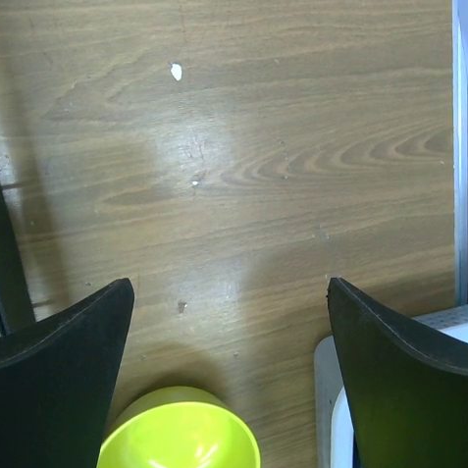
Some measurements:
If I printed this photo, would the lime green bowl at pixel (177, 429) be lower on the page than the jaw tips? Yes.
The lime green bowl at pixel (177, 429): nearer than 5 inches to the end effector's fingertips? No.
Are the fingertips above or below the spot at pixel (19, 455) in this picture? Above.
